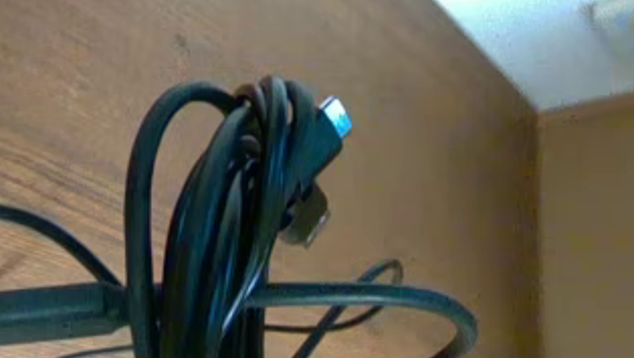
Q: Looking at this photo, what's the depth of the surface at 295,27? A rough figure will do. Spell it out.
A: Sixty centimetres
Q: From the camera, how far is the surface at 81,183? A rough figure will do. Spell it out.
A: Thirty-nine centimetres
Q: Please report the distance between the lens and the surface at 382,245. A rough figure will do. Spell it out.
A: Sixty-six centimetres
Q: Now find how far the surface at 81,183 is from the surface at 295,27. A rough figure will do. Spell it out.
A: Twenty-eight centimetres
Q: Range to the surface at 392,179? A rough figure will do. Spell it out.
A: Sixty-nine centimetres
